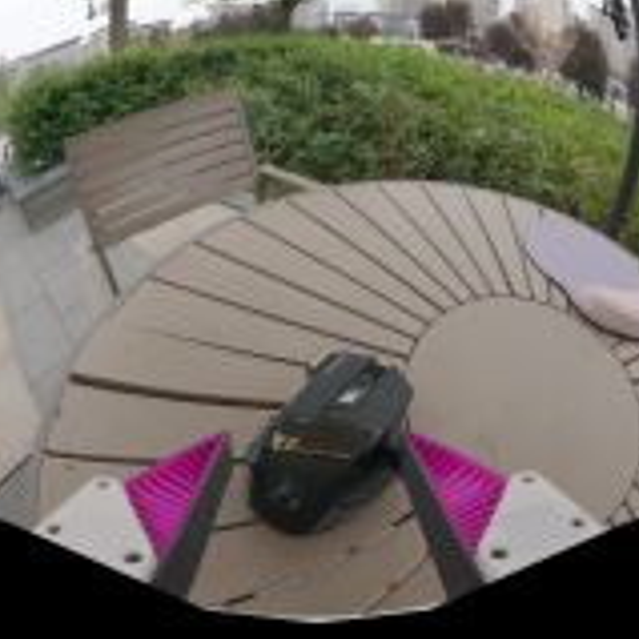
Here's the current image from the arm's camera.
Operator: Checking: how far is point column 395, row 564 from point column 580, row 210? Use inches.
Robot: 64.7
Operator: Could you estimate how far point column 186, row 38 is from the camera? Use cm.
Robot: 312.4
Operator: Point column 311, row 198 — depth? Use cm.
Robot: 47.3
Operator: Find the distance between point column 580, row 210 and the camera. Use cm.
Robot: 118.8
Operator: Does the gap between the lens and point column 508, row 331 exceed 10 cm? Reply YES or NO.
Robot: YES
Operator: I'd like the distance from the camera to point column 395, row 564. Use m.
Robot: 0.160
